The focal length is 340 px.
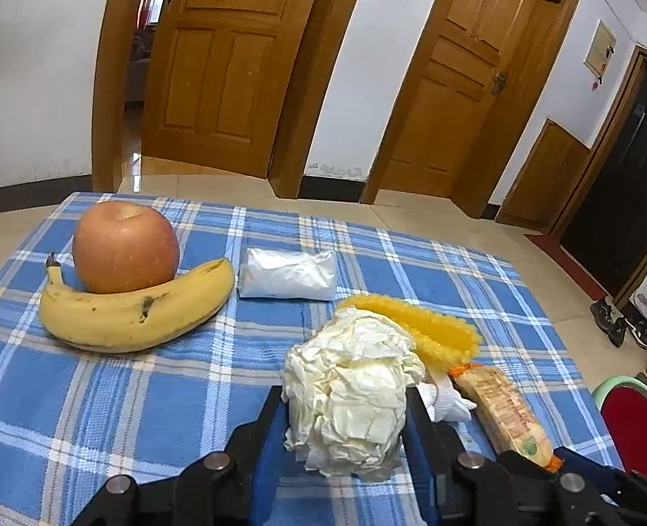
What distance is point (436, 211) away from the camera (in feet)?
6.784

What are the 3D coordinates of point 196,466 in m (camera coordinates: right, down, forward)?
(-0.032, 0.048, 0.069)

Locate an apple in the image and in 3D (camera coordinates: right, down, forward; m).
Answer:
(126, 248), at (-0.117, -0.012, 0.180)

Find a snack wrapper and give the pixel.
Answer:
(506, 413)

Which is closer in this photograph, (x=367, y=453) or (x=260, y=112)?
(x=367, y=453)

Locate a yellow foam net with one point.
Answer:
[422, 326]

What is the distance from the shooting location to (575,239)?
7.729 feet

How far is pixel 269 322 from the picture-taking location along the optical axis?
22.8cm

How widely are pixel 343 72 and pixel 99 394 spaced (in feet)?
4.939

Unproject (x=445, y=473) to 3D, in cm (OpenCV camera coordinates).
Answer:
(2.8, 4.9, 6.6)

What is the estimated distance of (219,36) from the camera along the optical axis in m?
1.362

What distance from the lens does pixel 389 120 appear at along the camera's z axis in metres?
1.567

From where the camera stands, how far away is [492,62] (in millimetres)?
1707

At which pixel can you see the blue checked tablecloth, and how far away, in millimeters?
(73, 413), 136 millimeters

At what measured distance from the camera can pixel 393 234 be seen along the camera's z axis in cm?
37.5

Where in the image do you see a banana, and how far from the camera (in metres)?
(135, 310), 0.168 metres

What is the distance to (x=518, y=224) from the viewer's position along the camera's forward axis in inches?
94.51

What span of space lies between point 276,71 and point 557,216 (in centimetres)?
245.3

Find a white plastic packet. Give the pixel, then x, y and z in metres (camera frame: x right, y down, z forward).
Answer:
(288, 273), at (-0.024, 0.007, 0.237)

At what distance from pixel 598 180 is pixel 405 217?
1.913 metres

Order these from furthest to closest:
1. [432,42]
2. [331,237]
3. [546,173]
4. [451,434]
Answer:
[546,173] → [432,42] → [331,237] → [451,434]

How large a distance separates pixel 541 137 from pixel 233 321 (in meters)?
2.442

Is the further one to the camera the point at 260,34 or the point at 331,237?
the point at 260,34
